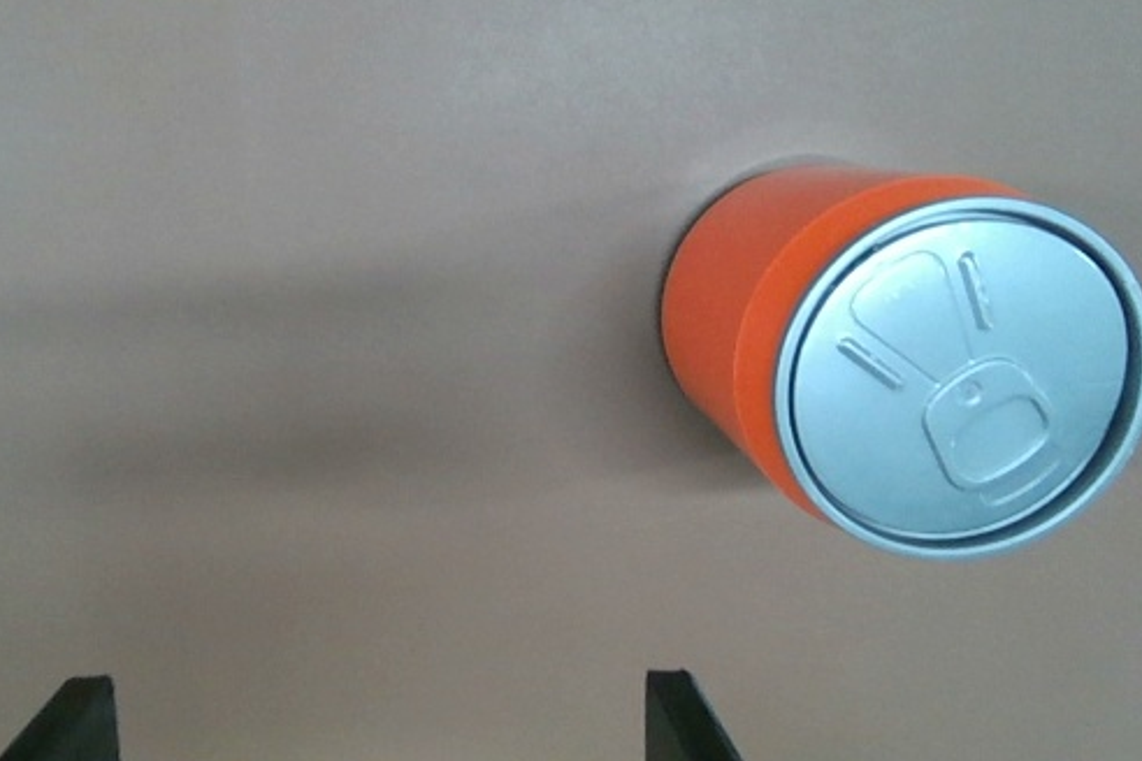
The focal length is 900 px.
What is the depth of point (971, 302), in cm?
38.4
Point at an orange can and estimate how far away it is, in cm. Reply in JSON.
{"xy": [924, 349], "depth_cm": 38.9}
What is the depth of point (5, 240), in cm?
59.8
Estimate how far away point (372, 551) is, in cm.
64.3
